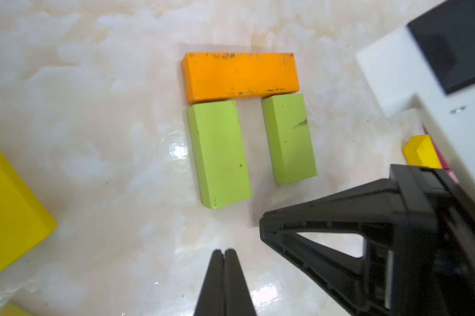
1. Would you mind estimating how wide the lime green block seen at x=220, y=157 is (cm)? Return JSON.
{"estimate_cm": 3.2}
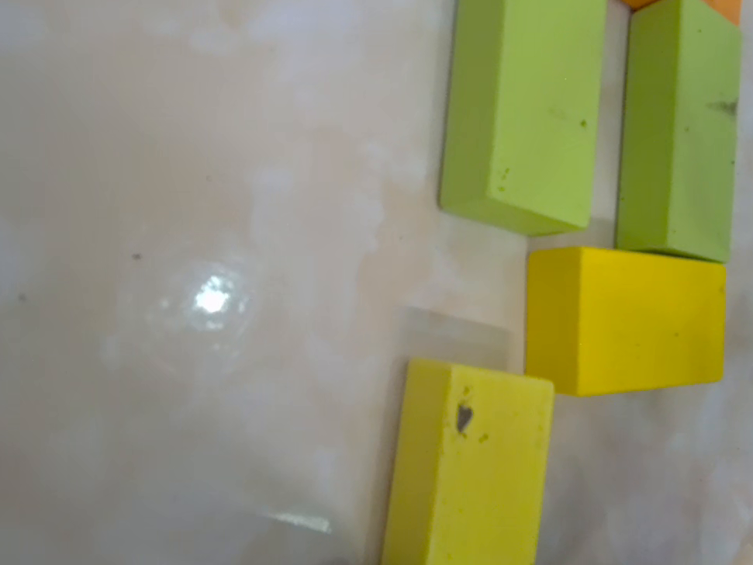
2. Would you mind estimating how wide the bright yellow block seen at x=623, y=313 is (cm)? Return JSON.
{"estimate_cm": 2.9}
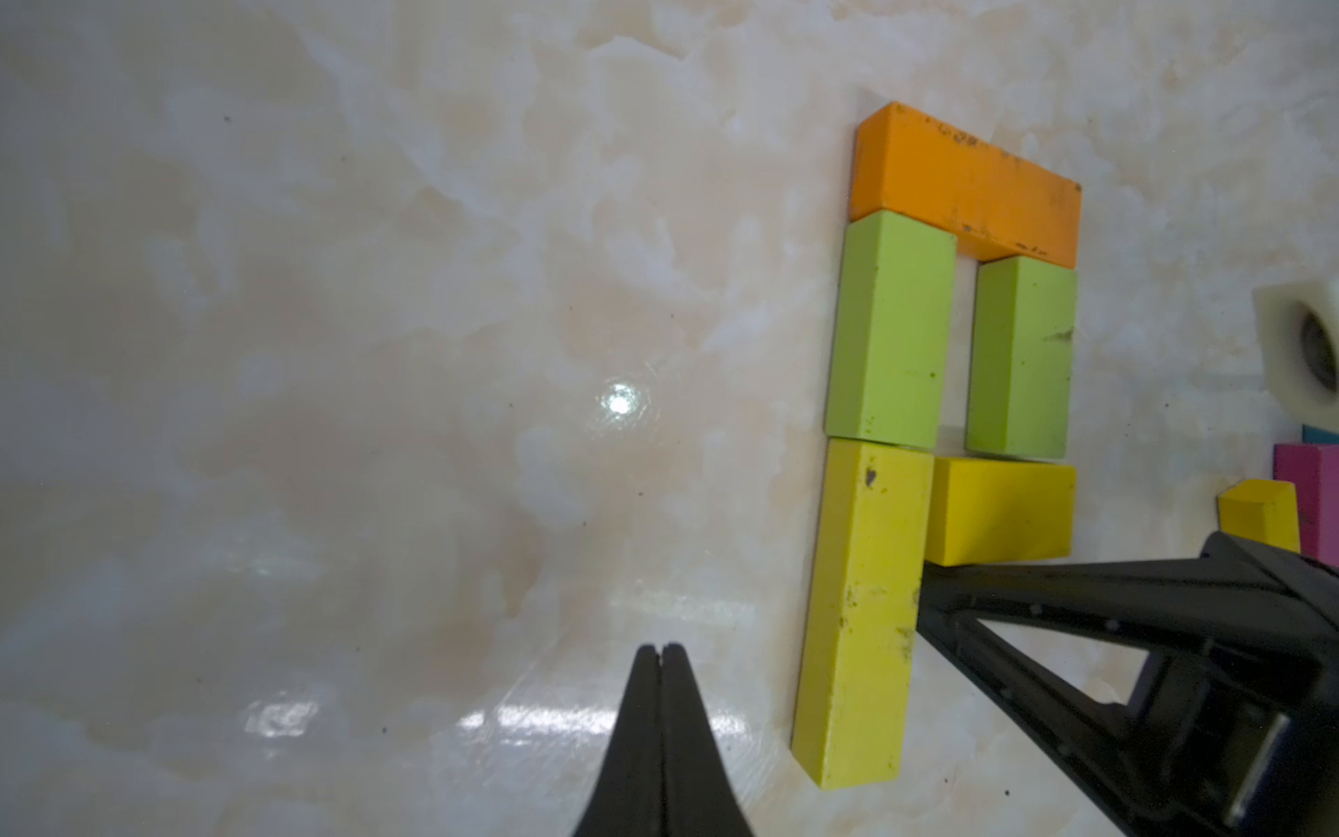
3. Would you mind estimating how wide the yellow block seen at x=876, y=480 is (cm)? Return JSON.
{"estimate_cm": 3.1}
